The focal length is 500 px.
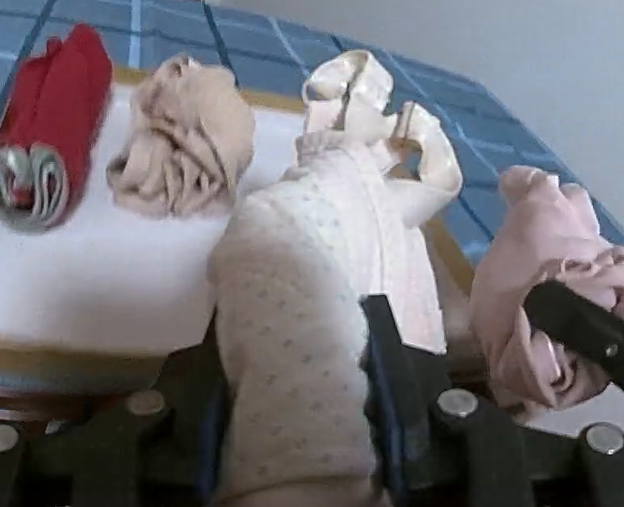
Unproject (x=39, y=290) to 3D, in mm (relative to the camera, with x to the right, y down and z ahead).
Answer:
(-135, 22, 221)

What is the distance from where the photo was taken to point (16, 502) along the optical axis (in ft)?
0.194

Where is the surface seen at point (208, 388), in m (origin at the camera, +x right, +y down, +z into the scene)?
(-0.019, 0.026, 0.089)

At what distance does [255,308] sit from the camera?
0.329ft

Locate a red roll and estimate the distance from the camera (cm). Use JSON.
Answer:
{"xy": [51, 135], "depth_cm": 21.5}

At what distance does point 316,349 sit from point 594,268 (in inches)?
4.90

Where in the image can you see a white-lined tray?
(59, 345)

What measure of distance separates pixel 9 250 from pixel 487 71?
34.48 inches

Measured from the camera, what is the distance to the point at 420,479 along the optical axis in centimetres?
7.3

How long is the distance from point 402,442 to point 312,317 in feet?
0.104

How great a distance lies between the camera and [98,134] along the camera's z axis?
32.2cm

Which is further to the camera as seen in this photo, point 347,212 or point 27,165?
point 27,165

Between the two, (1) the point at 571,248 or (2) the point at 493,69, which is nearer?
(1) the point at 571,248

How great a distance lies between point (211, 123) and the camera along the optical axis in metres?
0.276

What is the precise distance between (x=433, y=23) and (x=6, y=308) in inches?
38.26

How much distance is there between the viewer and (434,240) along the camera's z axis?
362 mm

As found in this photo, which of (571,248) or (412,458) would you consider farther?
(571,248)

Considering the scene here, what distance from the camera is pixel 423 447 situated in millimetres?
78

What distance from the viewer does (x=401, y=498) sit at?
2.91 inches
